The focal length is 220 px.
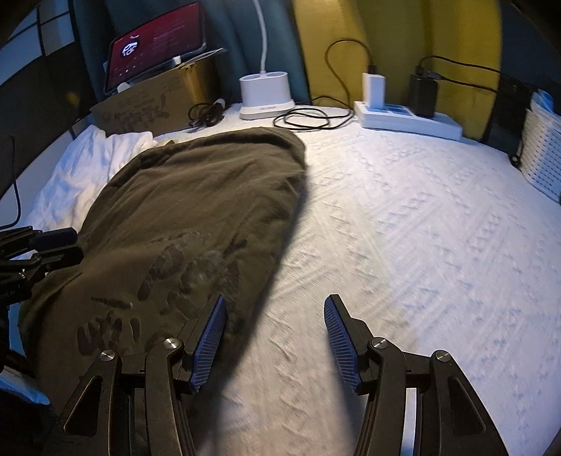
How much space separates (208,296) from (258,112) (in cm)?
33.7

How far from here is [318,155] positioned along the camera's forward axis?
253 mm

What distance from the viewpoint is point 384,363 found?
62 millimetres

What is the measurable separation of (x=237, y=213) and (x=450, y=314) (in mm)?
171

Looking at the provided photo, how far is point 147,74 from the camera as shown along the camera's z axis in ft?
1.01

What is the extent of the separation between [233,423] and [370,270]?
0.13 m

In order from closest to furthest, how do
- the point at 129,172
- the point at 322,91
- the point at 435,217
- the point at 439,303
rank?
1. the point at 439,303
2. the point at 435,217
3. the point at 129,172
4. the point at 322,91

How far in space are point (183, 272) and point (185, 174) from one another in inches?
4.83

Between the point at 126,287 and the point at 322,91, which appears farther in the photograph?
the point at 322,91

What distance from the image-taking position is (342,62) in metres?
0.30

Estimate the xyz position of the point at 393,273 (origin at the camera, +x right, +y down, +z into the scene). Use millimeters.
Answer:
(78, 30, 138)

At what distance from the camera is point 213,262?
145 mm

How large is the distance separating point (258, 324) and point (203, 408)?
64mm

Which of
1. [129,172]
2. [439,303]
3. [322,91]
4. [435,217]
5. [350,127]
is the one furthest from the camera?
[322,91]

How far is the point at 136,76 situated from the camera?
30.6cm

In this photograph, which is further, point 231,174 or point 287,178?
point 231,174

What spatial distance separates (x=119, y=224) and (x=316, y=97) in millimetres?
405

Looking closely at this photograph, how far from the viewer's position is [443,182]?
0.651ft

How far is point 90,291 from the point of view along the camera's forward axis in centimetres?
12.8

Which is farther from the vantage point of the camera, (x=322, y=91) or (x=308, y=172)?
(x=322, y=91)

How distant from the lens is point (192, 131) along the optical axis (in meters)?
0.37

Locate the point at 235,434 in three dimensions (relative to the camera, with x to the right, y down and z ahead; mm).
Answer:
(-24, 110, 80)

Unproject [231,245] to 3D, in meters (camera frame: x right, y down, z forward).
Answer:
(-0.034, 0.012, 0.152)
